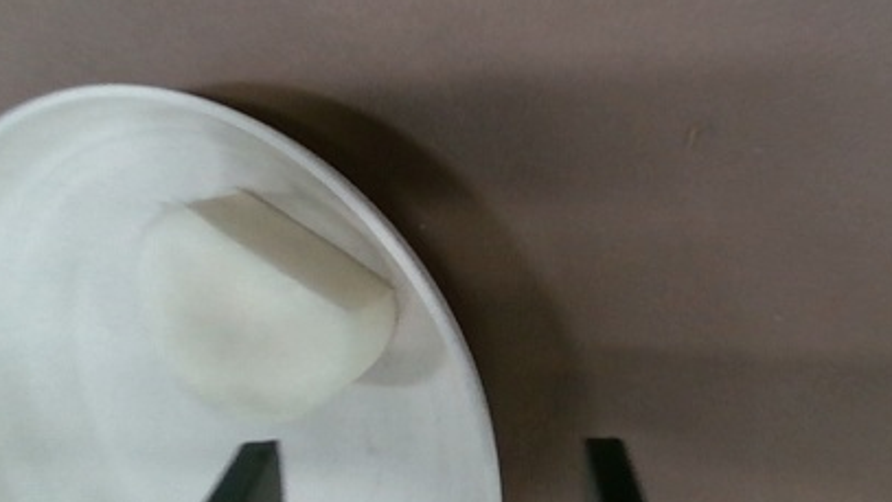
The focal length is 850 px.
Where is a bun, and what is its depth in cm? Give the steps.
Location: (259, 310)
Edge pixels: (146, 244), (357, 378)
Span in pixels = √((357 − 146)² + (378 − 244)²) = 250 px
Physical span ≈ 6.5 cm
Distance = focal length × physical span / span in pixels = 850 × 6.5 / 250 = 22.1 cm
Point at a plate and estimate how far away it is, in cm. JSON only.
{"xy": [25, 367], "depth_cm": 25.5}
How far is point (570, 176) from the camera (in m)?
0.205
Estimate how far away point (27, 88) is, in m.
0.255
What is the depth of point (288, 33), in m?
0.222
